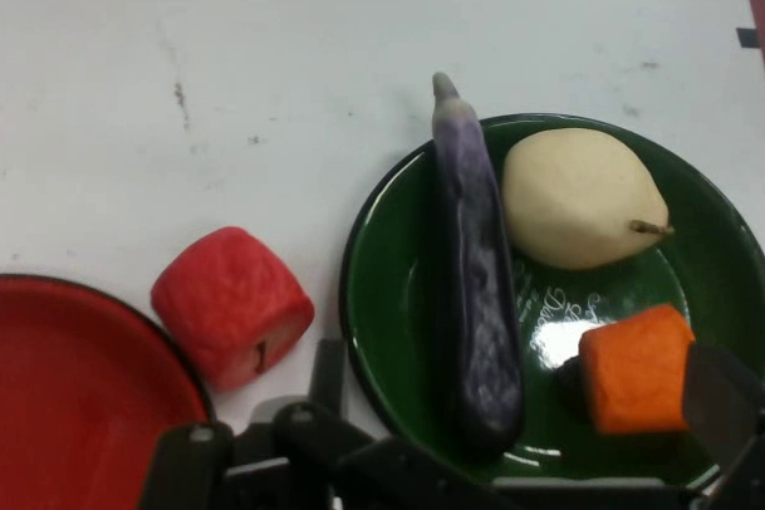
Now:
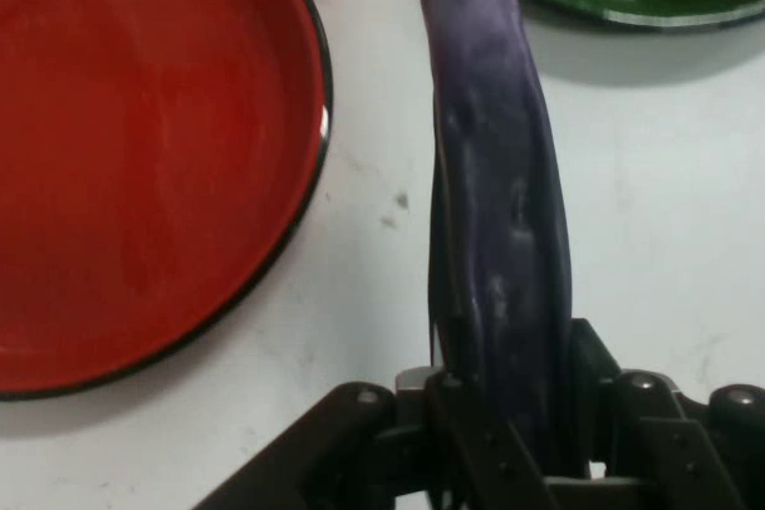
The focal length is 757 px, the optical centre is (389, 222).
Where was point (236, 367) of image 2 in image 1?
out of view
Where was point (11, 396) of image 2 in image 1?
out of view
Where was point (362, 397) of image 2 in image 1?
on the gripper
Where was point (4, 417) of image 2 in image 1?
out of view
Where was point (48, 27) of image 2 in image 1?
out of view
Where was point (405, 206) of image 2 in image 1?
out of view
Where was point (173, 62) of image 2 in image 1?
[94, 469]
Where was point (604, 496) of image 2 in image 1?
on the gripper
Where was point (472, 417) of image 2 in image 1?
on the gripper
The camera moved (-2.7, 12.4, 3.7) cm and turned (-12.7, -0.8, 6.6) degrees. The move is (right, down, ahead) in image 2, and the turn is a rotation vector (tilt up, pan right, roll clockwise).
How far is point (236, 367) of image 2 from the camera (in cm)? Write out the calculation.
Same point in image 1: out of view, so can't triangulate
Depth by eye ≈ 31.8 cm
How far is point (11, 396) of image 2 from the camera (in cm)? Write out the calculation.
Same point in image 1: out of view, so can't triangulate
Depth by eye ≈ 28.9 cm
